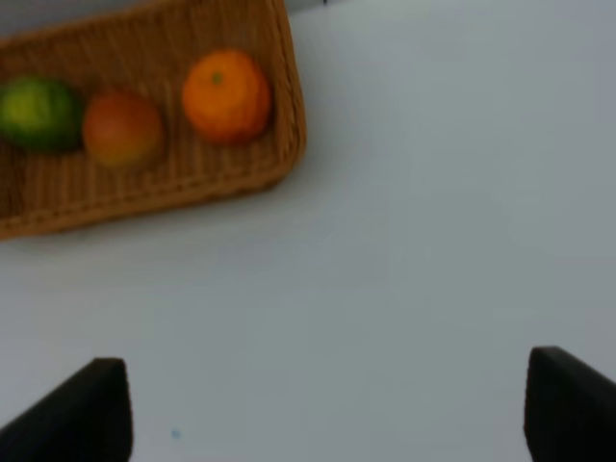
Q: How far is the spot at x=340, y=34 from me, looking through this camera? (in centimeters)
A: 53.8 centimeters
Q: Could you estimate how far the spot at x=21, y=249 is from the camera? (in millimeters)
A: 491 millimeters
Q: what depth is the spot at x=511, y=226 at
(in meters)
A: 0.449 meters
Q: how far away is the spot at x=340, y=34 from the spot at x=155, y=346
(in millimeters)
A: 321 millimeters
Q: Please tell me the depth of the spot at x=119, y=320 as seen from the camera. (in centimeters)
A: 45.8 centimeters
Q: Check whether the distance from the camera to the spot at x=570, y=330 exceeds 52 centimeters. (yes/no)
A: no
